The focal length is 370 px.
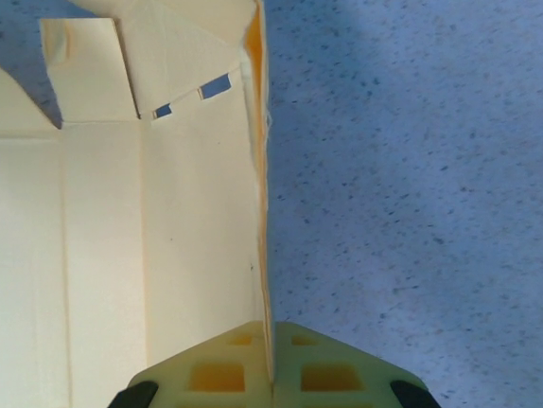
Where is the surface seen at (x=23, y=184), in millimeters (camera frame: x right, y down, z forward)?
(-116, -9, 170)

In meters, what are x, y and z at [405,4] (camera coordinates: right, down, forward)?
(0.084, -0.126, 0.232)

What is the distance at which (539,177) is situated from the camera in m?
0.263

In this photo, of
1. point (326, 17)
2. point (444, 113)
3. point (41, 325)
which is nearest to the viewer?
point (41, 325)

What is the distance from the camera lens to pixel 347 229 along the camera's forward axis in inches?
8.78

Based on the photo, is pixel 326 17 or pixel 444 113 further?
pixel 444 113

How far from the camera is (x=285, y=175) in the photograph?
212 millimetres

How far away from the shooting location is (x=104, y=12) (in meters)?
0.168

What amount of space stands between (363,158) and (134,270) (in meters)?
0.144

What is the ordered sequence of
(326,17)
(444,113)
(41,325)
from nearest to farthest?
(41,325) → (326,17) → (444,113)

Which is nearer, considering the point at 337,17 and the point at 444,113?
the point at 337,17

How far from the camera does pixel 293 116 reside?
0.698 feet

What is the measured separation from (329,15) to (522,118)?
15.6 centimetres

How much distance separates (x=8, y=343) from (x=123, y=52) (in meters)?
0.146

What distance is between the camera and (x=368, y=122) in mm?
226

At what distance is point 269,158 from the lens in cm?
20.9

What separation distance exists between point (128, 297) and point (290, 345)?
13.0 cm

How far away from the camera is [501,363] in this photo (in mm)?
256

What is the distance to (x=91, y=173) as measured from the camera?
17.7cm

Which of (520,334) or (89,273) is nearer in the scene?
(89,273)

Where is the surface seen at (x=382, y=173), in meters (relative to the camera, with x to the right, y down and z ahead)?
(0.068, -0.019, 0.229)

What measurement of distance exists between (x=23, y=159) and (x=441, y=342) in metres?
0.263

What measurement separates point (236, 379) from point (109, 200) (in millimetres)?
134
